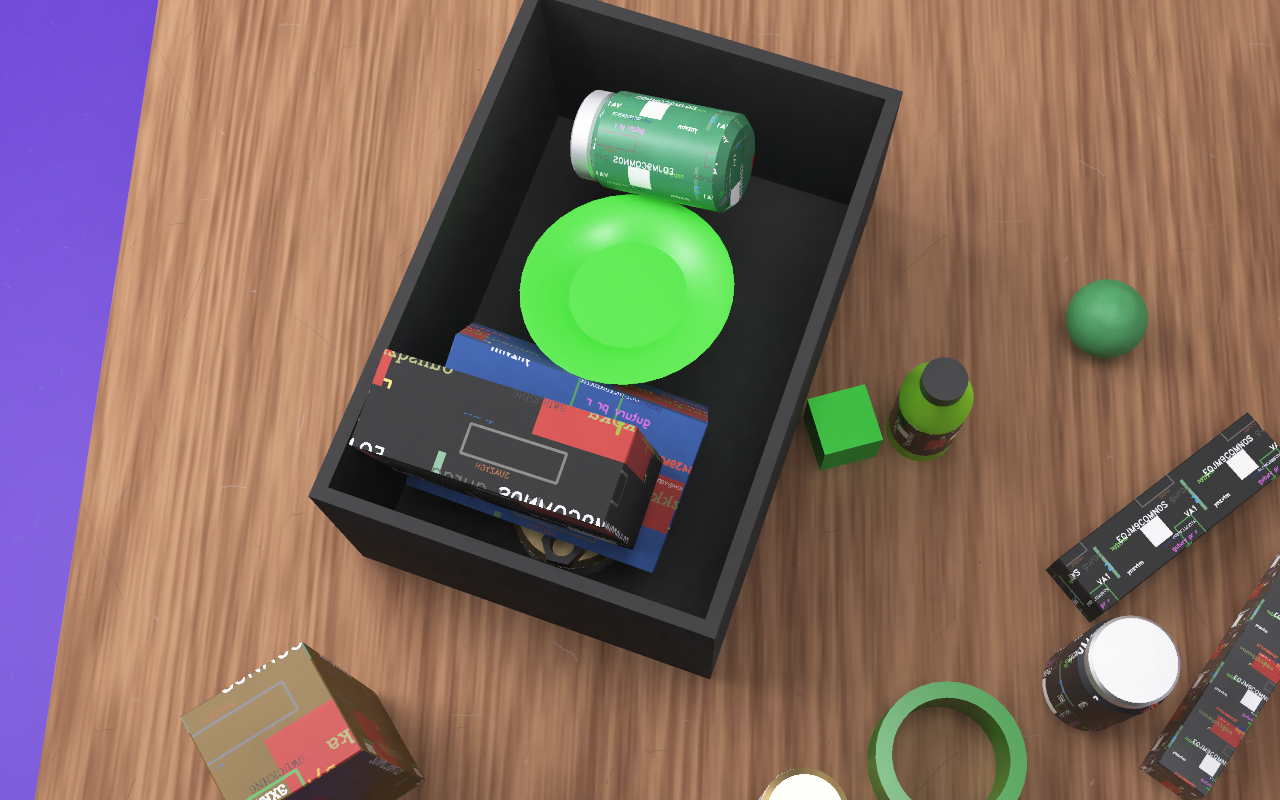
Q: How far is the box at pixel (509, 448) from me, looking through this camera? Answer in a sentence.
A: It's roughly 89.8 centimetres from the lens.
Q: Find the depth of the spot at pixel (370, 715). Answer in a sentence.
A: I'd estimate 96.9 centimetres.
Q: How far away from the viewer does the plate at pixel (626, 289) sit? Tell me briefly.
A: 102.4 centimetres.
